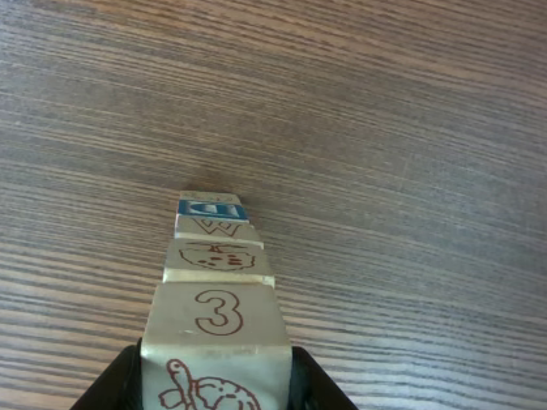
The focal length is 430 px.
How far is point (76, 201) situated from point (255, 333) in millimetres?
164

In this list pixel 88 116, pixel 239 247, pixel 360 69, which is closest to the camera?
pixel 239 247

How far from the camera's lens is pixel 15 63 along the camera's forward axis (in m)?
0.19

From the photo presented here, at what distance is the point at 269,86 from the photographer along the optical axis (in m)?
0.22

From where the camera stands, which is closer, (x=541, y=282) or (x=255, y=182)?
(x=255, y=182)

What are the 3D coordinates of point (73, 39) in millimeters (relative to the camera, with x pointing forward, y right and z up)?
(195, -97, 80)

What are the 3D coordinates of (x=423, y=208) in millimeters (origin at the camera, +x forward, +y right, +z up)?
(252, 83, -2)

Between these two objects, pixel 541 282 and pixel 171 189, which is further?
pixel 541 282

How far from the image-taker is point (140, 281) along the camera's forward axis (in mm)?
232

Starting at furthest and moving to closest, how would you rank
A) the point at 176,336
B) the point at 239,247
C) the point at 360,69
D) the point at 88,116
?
the point at 360,69 > the point at 88,116 > the point at 239,247 > the point at 176,336

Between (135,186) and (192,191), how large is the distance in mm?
31

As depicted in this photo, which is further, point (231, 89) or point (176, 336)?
point (231, 89)

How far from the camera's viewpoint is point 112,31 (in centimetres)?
19.8

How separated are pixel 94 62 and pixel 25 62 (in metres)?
0.03

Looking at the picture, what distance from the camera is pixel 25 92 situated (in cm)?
19.6

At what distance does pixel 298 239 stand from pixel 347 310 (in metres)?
0.06

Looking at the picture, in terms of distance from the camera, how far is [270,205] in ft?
0.77

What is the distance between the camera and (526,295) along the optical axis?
28.0 cm

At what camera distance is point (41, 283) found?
222 millimetres

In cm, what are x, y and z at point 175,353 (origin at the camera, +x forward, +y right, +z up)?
(8.1, -1.9, -2.9)

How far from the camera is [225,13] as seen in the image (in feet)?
0.68

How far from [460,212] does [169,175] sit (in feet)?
0.55
